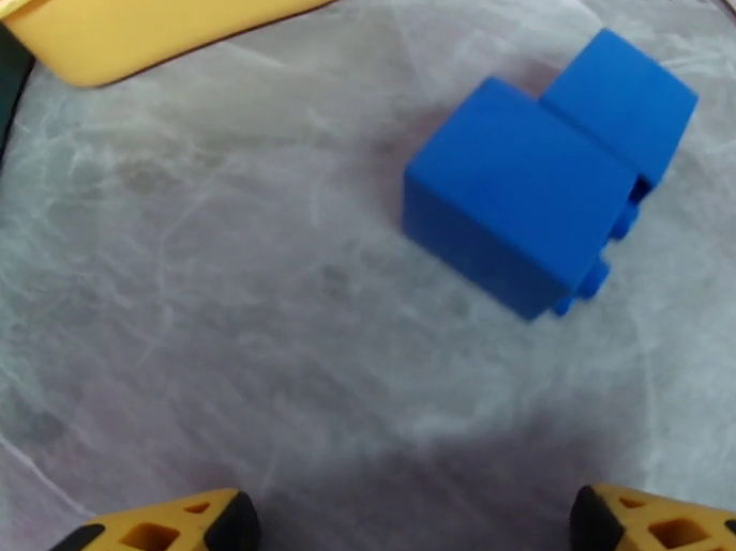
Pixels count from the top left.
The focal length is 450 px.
> If the yellow container at x=100, y=19 were pushed a little toward the left edge of the frame, would it get farther from the centre?
yes
> After a horizontal flip (left swapped with right), which half of the image would the part of the yellow container at x=100, y=19 be in, left or right?
right
